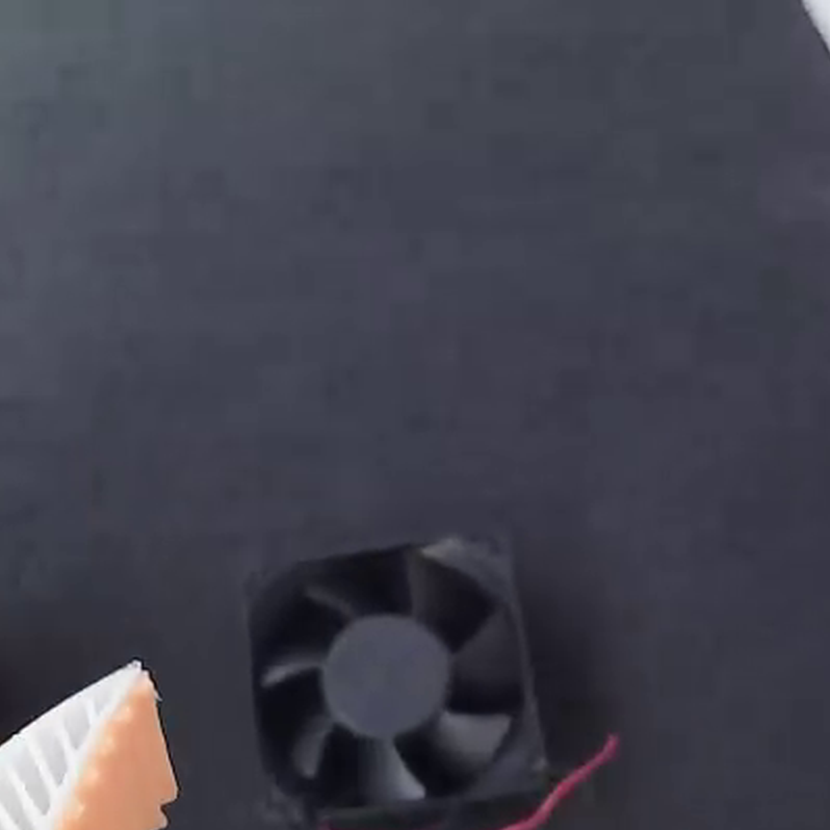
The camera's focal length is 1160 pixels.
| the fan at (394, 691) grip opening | 9.0cm |
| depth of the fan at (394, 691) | 36.1cm |
